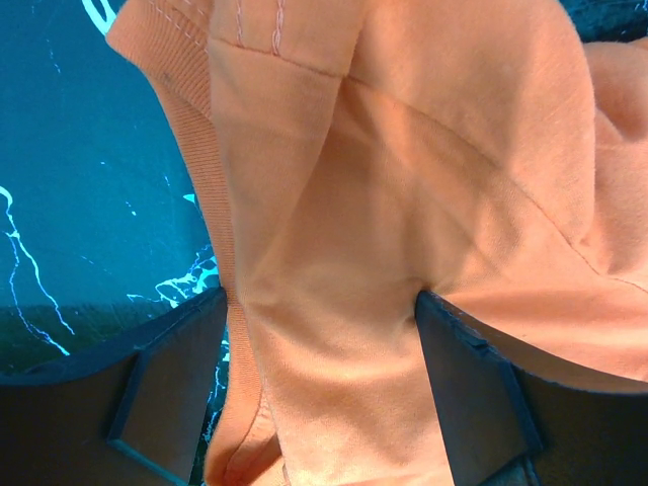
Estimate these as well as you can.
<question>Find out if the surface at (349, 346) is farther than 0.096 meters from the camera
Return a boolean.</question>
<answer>true</answer>
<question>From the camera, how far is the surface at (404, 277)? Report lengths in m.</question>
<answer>0.13 meters</answer>
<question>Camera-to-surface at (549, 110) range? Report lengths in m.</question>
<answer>0.10 meters</answer>
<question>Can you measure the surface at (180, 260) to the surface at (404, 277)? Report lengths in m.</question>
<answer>0.08 meters</answer>
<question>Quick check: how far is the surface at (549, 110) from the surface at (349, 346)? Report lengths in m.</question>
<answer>0.09 meters</answer>
